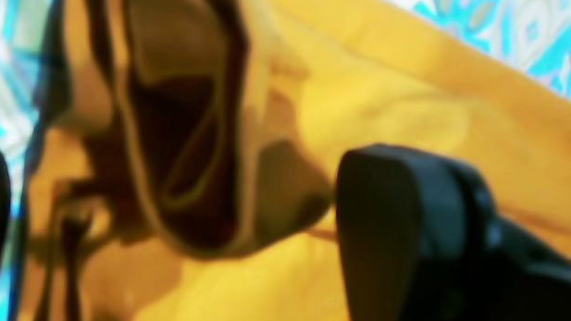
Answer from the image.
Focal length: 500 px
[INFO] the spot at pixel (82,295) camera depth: 100 mm
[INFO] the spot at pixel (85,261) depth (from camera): 100 mm
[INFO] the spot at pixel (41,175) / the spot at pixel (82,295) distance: 27 mm
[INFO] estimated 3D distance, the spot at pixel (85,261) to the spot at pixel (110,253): 6 mm
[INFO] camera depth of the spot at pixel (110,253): 104 mm
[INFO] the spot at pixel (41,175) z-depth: 95 mm
